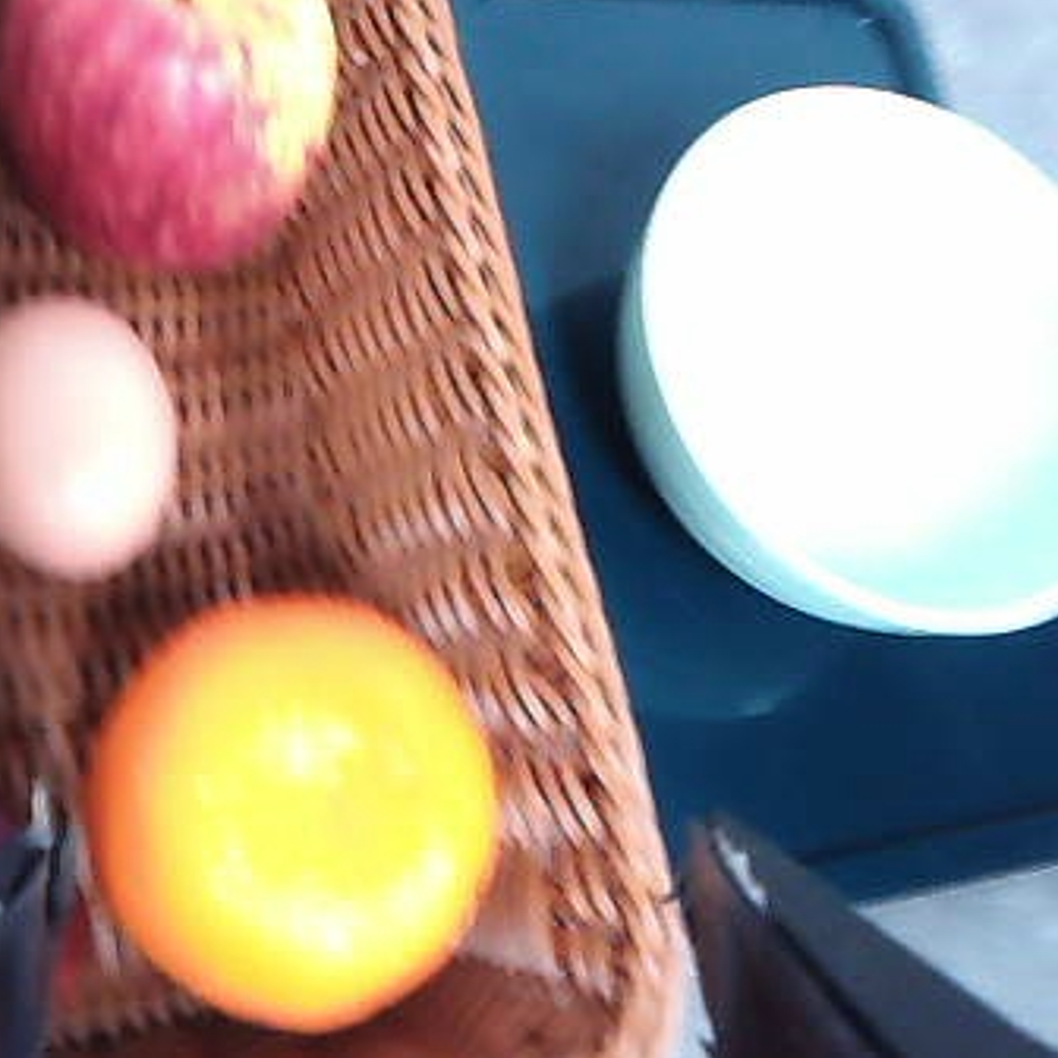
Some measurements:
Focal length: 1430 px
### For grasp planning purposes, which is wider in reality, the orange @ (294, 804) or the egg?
orange

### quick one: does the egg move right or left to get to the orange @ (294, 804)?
right

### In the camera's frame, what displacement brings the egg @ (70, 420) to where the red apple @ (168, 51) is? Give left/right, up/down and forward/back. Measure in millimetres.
20 to the right, then 70 up, then 4 back

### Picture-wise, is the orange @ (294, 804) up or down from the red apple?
down

